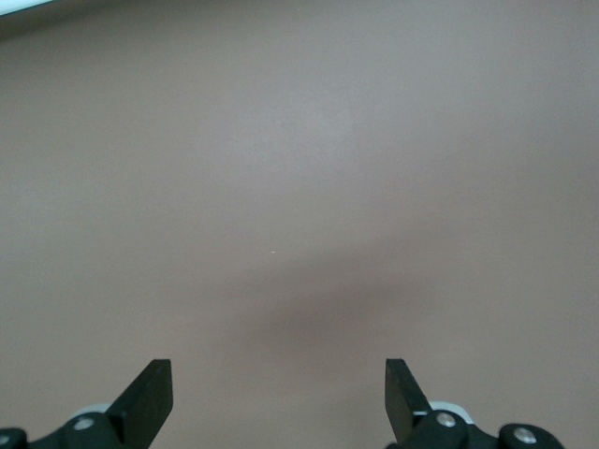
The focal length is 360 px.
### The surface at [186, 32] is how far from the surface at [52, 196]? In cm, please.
34.3 centimeters.

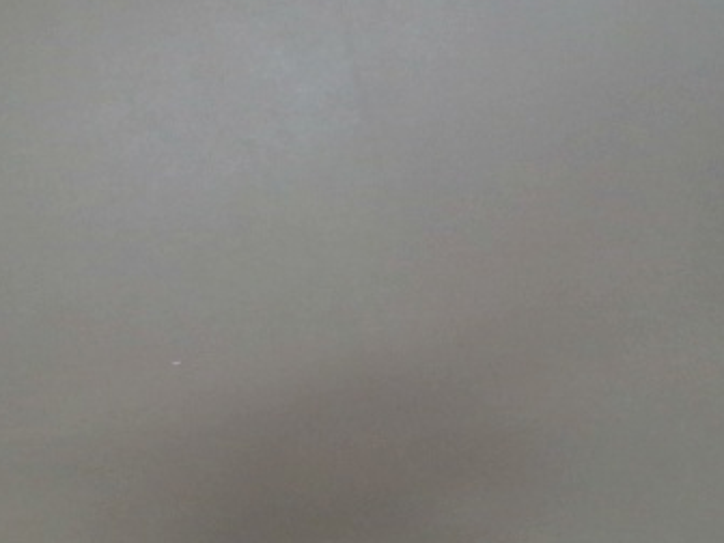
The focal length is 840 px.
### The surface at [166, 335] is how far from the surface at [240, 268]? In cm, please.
7.0 centimeters.

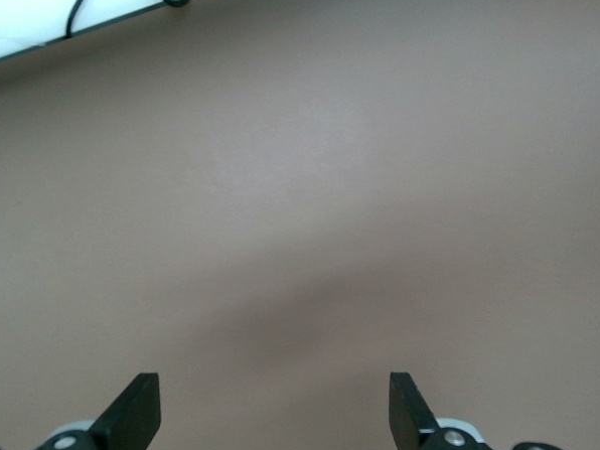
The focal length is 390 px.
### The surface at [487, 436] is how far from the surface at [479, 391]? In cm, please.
6.7 centimeters.

